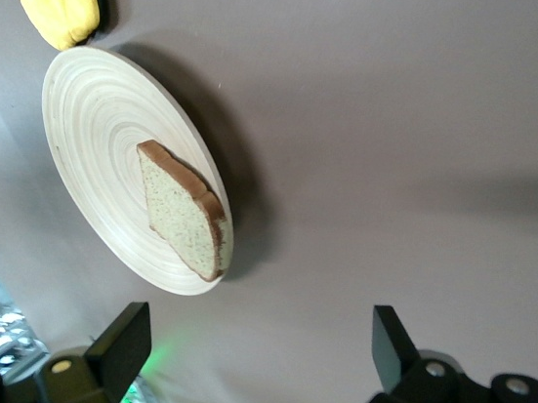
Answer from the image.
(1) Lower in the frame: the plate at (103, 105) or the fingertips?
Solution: the fingertips
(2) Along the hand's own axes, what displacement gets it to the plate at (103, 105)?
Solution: 7.2 inches to the left; 4.2 inches up; 9.9 inches forward
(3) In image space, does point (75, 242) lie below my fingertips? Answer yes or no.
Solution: no
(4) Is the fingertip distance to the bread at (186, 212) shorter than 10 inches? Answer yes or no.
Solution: yes
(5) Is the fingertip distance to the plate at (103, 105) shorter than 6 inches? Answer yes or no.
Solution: no
